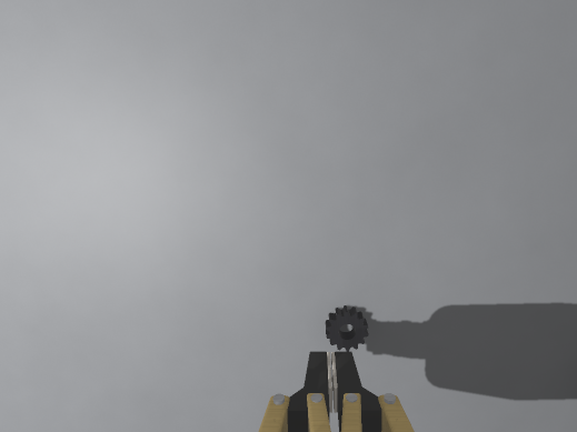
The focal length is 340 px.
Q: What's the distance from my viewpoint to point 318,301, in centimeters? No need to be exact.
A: 20cm
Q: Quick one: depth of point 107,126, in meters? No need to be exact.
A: 0.19m
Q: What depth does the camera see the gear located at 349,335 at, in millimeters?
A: 202mm
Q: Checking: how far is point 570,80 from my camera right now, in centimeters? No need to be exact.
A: 17cm
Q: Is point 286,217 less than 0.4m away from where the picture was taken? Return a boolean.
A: True
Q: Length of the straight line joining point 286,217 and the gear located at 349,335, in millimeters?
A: 80mm
